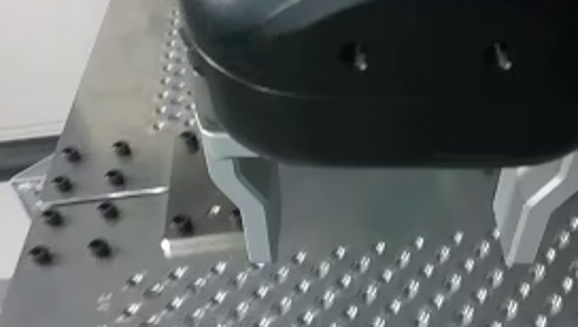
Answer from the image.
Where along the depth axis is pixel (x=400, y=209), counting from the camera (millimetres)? approximately 339 mm
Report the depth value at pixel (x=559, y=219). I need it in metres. approximately 0.319 m
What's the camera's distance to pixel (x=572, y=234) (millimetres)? approximately 308 mm
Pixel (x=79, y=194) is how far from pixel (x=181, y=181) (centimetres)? approximately 6.0 cm
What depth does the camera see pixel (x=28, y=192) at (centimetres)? approximately 42.9 cm
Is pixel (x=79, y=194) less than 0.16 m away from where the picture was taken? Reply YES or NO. NO
